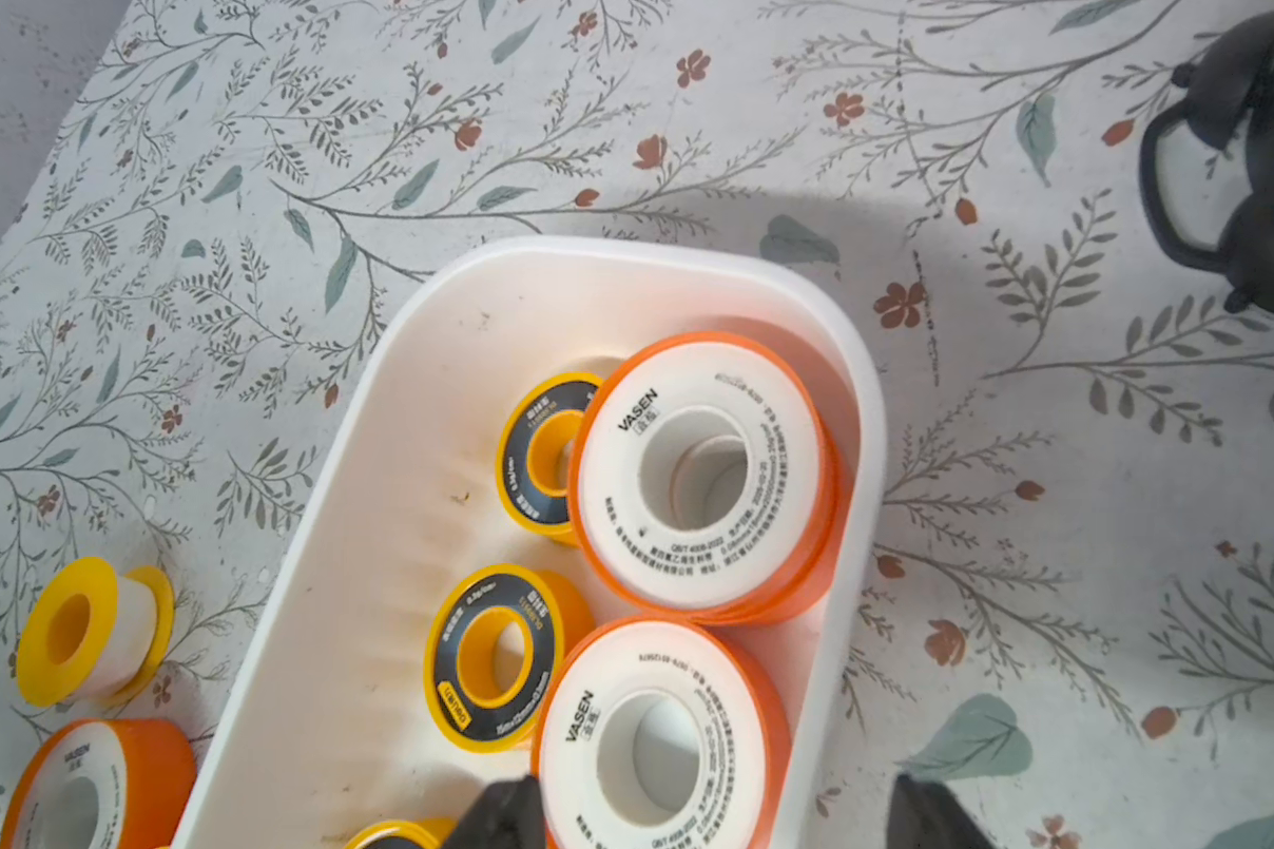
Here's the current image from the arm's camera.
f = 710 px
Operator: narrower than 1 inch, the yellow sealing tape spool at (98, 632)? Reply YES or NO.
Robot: NO
